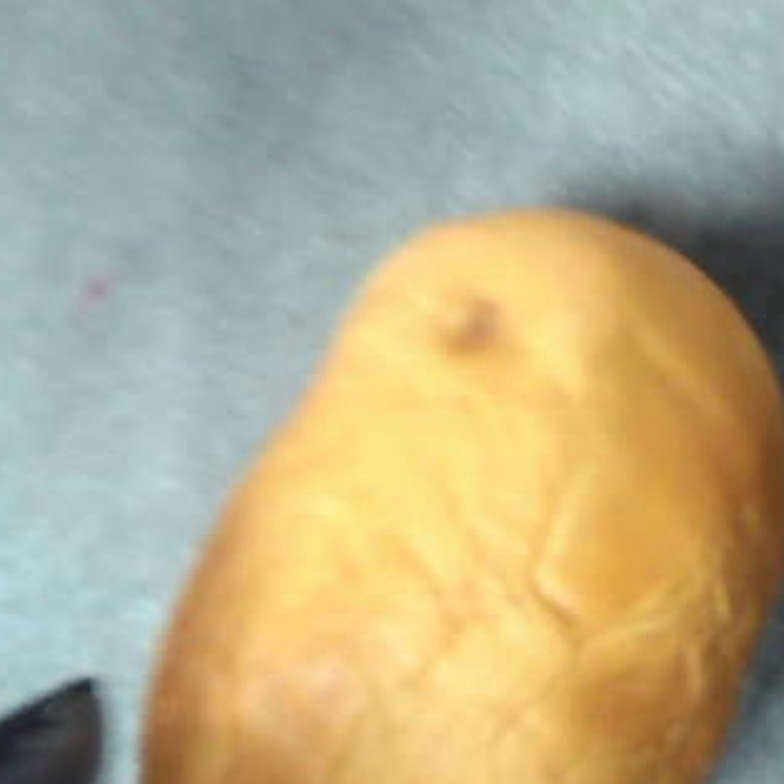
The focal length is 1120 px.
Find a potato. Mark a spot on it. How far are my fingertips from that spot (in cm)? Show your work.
Where the fingertips would meet: at (506, 707), depth ≈ 13.4 cm
Potato: at (473, 612), depth ≈ 9.6 cm
Ahead = object depth − fingertip depth = 9.6 − 13.4 = -3.8 cm
Right of the fingertips ≈ -0.3 cm
Down from the fingertips ≈ -1.5 cm
Total distance = √(ahead² + right² + down²) = √((-3.8)² + (-0.3)² + (-1.5)²) = 4.1 cm
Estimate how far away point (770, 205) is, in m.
0.141
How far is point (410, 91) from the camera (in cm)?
14.9
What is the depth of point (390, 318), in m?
0.111
